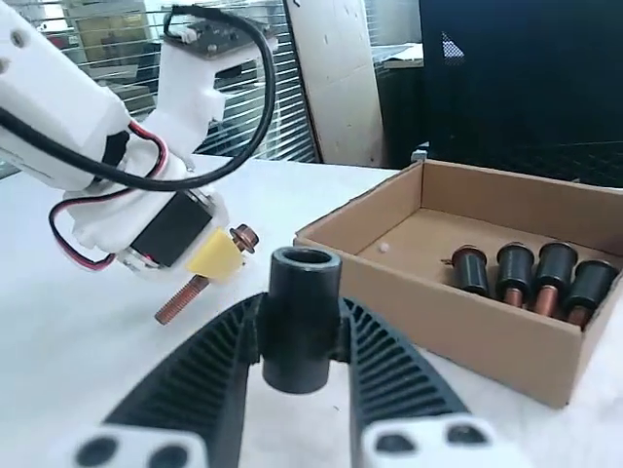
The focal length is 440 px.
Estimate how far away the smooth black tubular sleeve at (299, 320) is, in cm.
12.5
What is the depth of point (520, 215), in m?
0.368
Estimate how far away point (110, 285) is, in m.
0.345
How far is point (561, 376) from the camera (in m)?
0.205
